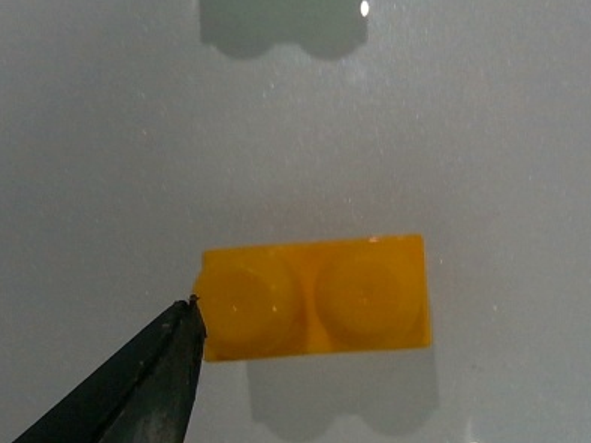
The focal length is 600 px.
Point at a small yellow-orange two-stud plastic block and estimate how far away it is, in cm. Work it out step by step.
Pixel: (316, 299)
Edges: (307, 243), (315, 354)
Size in the image = √((315 − 307)² + (354 − 243)²) = 111 px
True size ≈ 2.9 cm
Depth = focal length × true size / size in the image = 600 × 2.9 / 111 = 15.7 cm
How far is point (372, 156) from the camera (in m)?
0.226
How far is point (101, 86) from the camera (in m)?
0.237
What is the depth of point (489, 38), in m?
0.235
